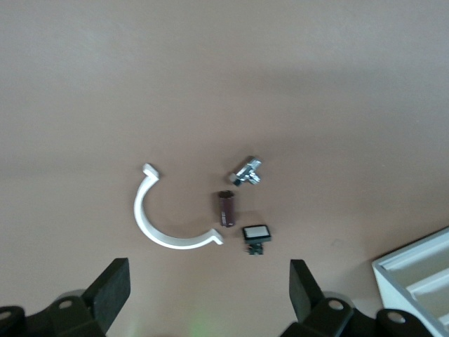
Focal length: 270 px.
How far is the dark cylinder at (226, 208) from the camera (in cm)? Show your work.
Physical size ≈ 6.7 cm
Endpoints: (226, 190), (227, 227)
Size in pixels = √((227 − 226)² + (227 − 190)²) = 37 px
Depth = focal length × physical size / size in pixels = 270 × 6.7 / 37 = 48.9 cm
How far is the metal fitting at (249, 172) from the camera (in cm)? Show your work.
Physical size ≈ 5.7 cm
Endpoints: (237, 185), (260, 162)
Size in pixels = √((260 − 237)² + (185 − 162)²) = 33 px
Depth = focal length × physical size / size in pixels = 270 × 5.7 / 33 = 46.6 cm
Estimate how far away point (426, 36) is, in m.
0.44
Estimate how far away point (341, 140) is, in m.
0.49
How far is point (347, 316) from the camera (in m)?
0.10
